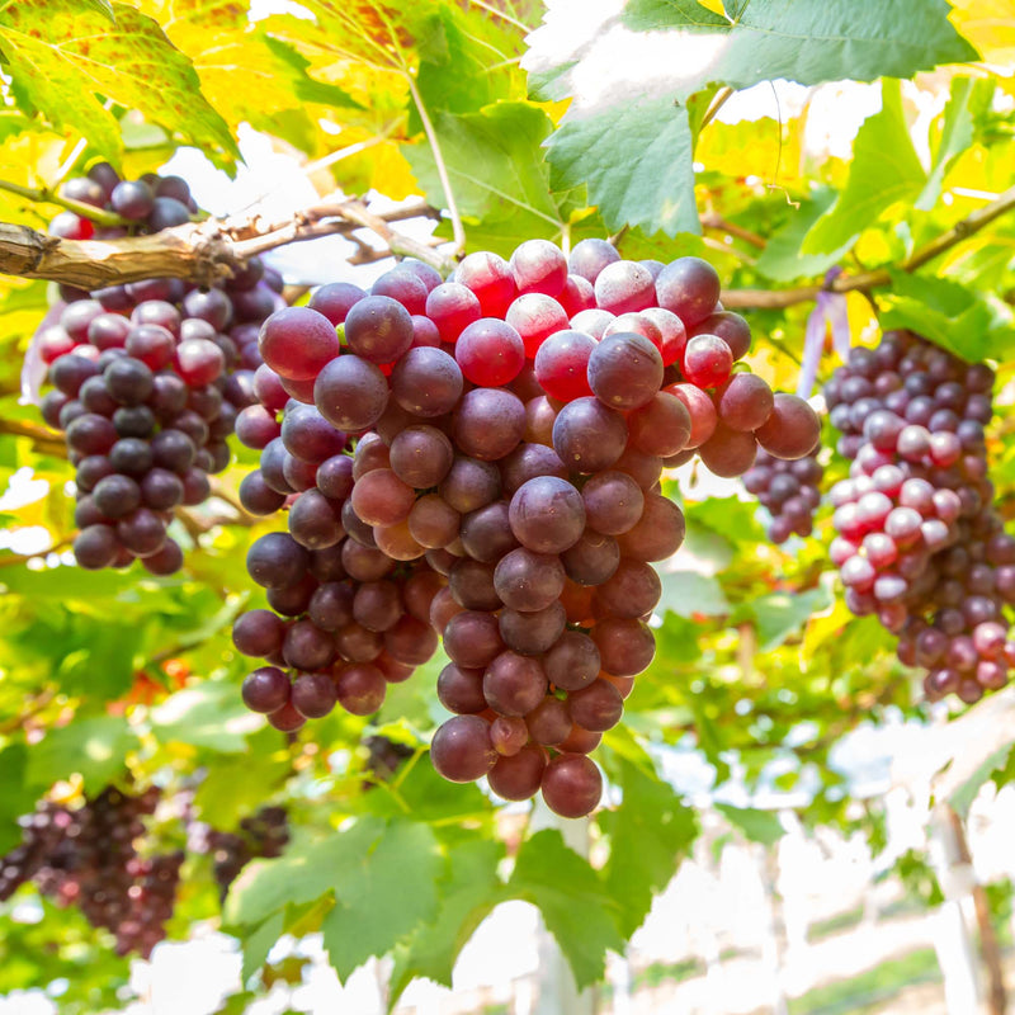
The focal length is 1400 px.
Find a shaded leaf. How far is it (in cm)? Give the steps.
Pixel: (872, 176)
Edge pixels: (831, 251), (898, 84)
Size in pixels = √((898 - 831)² + (251 - 84)²) = 180 px
True size ≈ 7.8 cm
Distance = focal length · true size / size in pixels = 1400 · 7.8 / 180 = 60.7 cm
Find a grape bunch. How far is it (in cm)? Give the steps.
Pixel: (492, 494)
Edge pixels: (294, 727), (675, 260)
Size in pixels = √((675 - 294)² + (727 - 260)²) = 603 px
True size ≈ 15.7 cm
Distance = focal length · true size / size in pixels = 1400 · 15.7 / 603 = 36.5 cm
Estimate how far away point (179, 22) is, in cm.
52.4
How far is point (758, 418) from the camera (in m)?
0.365
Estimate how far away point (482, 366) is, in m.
0.357
